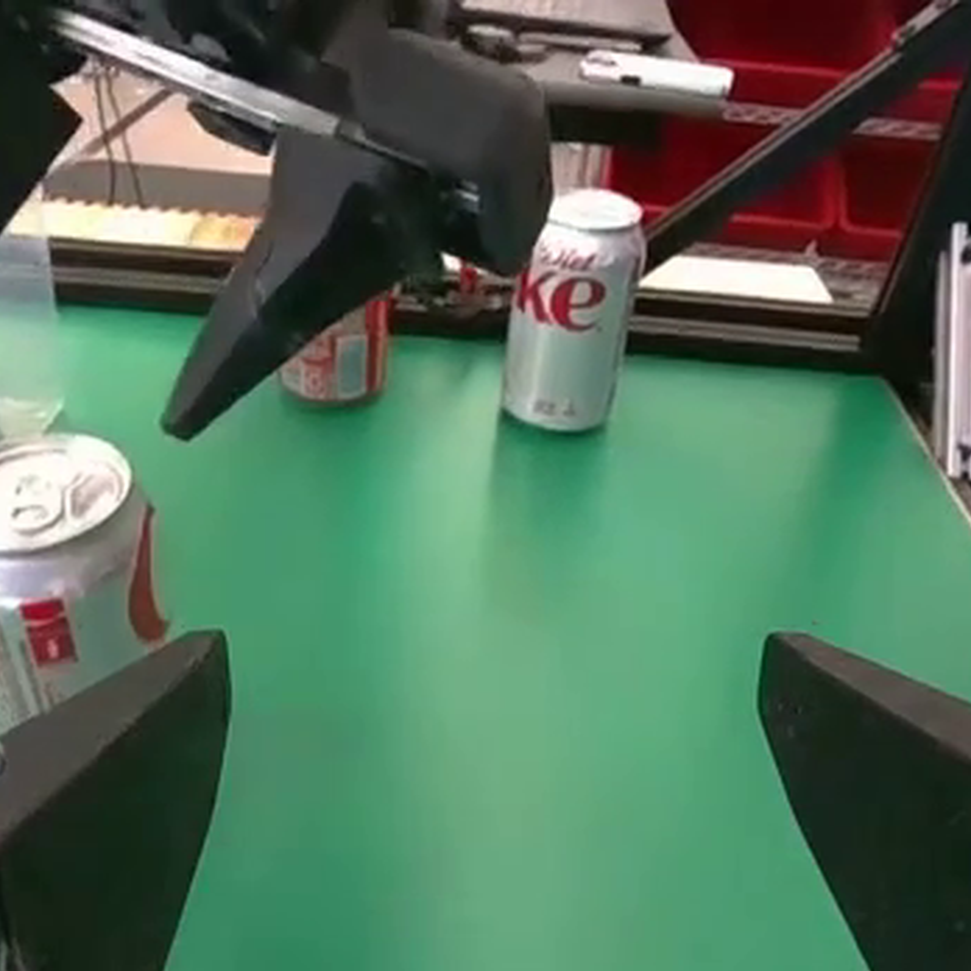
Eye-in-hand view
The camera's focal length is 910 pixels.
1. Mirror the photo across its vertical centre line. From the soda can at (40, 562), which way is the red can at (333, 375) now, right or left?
left
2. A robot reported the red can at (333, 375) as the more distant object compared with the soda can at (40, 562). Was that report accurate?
yes
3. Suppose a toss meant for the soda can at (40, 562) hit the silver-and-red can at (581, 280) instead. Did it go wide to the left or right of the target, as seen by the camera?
right
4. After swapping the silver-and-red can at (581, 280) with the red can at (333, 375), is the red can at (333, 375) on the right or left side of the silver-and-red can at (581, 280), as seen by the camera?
right
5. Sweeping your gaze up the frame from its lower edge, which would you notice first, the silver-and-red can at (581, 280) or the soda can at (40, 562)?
the soda can
